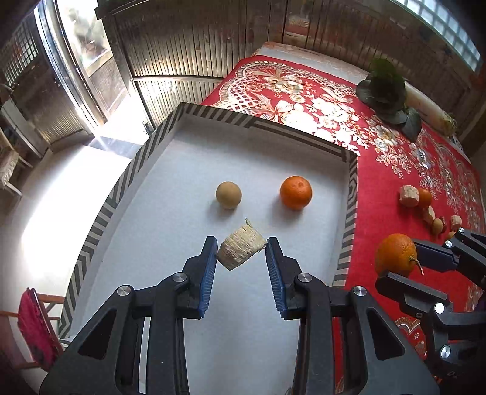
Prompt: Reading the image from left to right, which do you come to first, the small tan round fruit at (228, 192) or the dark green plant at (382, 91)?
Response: The small tan round fruit

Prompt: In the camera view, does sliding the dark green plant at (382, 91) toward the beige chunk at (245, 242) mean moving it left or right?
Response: Left

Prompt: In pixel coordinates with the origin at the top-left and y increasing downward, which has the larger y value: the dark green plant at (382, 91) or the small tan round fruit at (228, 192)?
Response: The small tan round fruit

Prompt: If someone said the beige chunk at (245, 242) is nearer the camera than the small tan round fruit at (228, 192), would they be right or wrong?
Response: Right

